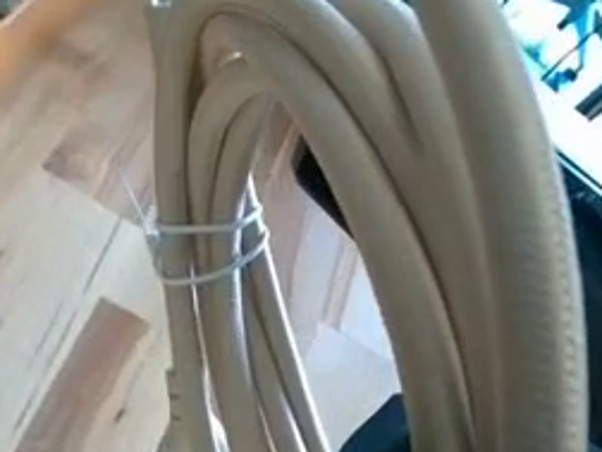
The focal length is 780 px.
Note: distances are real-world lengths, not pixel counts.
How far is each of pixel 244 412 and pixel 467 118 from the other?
0.275 ft

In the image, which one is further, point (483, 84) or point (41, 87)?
point (41, 87)

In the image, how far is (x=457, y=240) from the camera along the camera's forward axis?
0.076m

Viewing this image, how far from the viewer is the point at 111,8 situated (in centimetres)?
39.6

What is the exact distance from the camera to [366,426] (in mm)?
90

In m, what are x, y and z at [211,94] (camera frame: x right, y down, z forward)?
(-0.013, -0.020, 0.123)

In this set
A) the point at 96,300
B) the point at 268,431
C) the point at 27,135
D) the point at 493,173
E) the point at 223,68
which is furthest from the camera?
the point at 27,135

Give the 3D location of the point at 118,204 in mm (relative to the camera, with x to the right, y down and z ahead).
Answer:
(-74, -8, 330)

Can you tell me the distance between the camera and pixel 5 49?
0.272m

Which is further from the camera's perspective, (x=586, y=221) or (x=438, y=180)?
(x=586, y=221)

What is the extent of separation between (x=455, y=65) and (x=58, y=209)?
265 millimetres

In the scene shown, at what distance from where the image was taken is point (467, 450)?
0.075 meters

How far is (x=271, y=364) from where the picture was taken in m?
0.140

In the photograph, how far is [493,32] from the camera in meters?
0.070

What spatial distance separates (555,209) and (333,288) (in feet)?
0.996

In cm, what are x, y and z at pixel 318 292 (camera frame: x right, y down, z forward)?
(0.9, 3.2, 36.0)

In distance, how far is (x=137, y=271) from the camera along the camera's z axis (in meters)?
0.316

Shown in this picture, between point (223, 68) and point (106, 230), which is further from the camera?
point (106, 230)

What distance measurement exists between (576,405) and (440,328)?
1.8 cm

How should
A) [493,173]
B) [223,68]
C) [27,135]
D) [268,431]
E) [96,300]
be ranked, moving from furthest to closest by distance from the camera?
[27,135] → [96,300] → [268,431] → [223,68] → [493,173]

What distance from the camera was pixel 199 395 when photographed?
0.144m

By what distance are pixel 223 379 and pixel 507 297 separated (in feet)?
0.269

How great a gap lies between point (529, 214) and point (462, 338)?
0.017 metres
